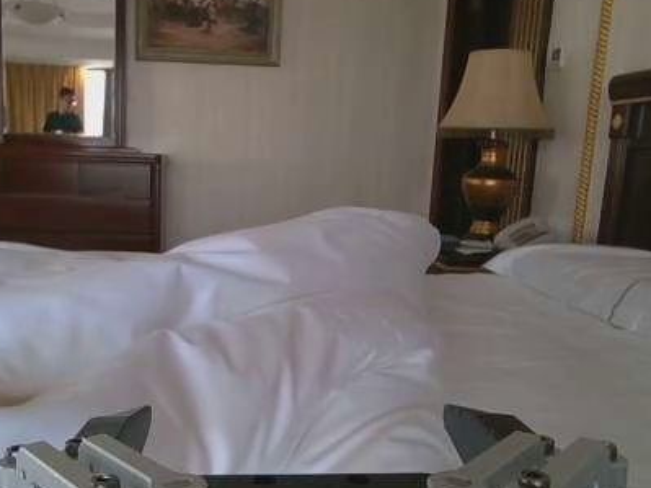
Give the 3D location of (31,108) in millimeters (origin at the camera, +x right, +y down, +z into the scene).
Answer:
(-1569, -726, 3330)

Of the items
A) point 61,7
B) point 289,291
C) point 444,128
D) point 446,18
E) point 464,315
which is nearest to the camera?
point 289,291

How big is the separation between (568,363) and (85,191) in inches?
99.00

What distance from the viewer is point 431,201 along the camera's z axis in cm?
380.1

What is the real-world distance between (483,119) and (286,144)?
4.825 ft

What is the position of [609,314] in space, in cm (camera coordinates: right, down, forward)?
(61.0, 15.4, 144.3)

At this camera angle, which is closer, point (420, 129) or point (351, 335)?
point (351, 335)

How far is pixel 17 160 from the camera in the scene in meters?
2.959

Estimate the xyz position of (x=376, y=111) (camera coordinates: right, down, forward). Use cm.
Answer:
(28.0, -74.6, 372.8)

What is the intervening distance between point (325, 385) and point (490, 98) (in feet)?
6.977

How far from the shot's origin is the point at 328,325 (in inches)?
21.22

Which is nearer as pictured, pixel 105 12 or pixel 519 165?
pixel 519 165

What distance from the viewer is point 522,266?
5.945ft

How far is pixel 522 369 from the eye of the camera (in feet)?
3.567

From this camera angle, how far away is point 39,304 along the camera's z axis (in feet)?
1.146

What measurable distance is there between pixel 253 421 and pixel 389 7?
357.3cm

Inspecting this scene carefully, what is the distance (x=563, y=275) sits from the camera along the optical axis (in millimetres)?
1649

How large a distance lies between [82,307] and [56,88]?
3355 millimetres

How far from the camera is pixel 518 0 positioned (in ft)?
9.327

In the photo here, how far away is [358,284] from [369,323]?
0.073 m

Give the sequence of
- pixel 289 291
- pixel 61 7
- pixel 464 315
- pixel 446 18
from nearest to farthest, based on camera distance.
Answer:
pixel 289 291, pixel 464 315, pixel 61 7, pixel 446 18

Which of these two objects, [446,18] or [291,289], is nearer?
[291,289]

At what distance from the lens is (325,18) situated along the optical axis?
3604 millimetres
